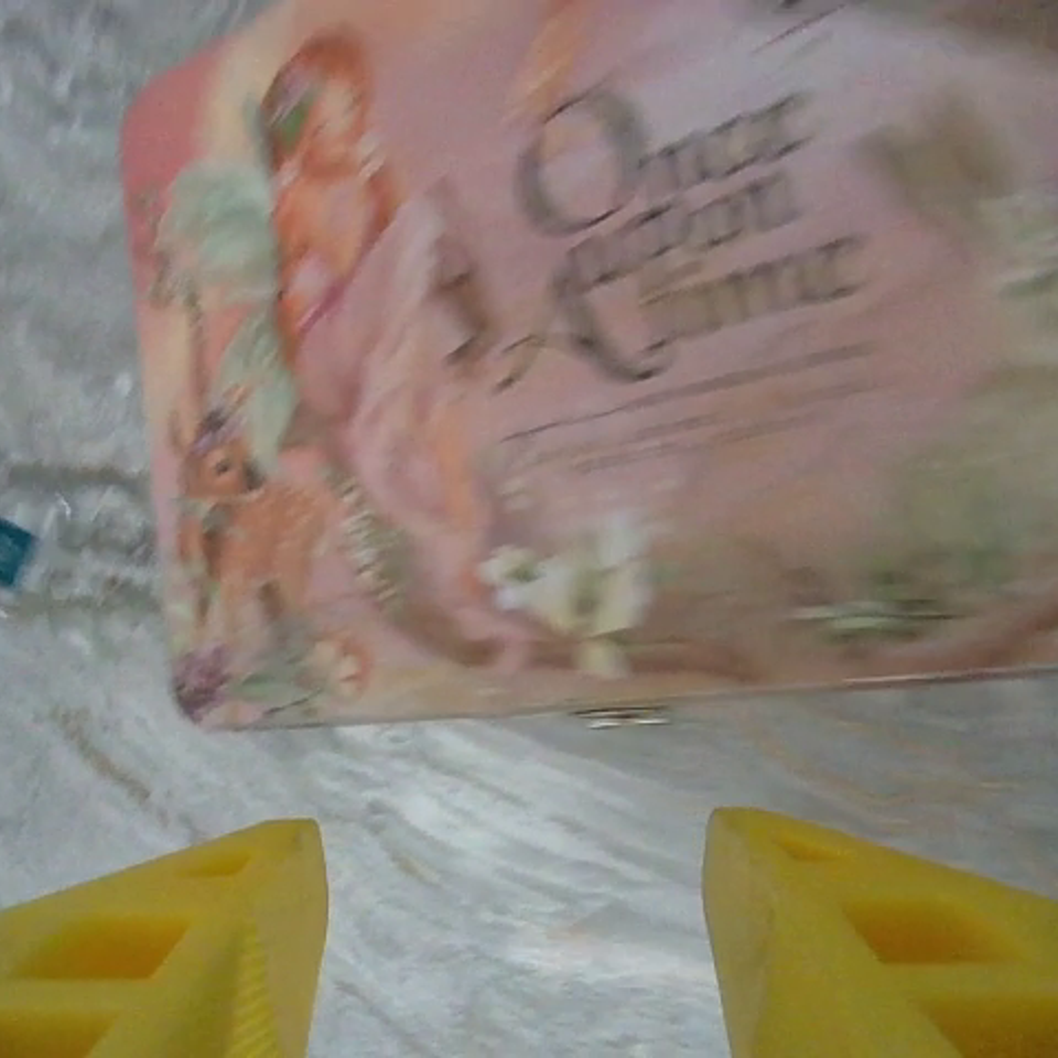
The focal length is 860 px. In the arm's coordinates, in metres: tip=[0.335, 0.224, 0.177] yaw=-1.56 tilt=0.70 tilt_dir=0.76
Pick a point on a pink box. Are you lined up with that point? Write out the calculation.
Pink box: at (679, 375)
Spot straight below the gripper: (719, 734)
Error right in the image ≈ -0.005 m
Error up in the image ≈ 0.068 m
Image right, in the arm's axes = (cos(yaw), sin(yaw)) = (cos(-1.56), sin(-1.56)) = (0.011, -1.000)
Image up, in the arm's axes = (-sin(yaw), cos(yaw)) = (1.000, 0.011)
Move = error right × image right + error up × image up = -0.005 × (0.011, -1.000) + 0.068 × (1.000, 0.011) = (0.068, 0.006) m
New position = tip + move = (0.335, 0.224) + (0.068, 0.006) = (0.403, 0.230) m
Distance to move = √(0.068² + 0.006²) = 0.068 m
Lined up (within 0.02 m)? 0.068 ≥ 0.02, so no
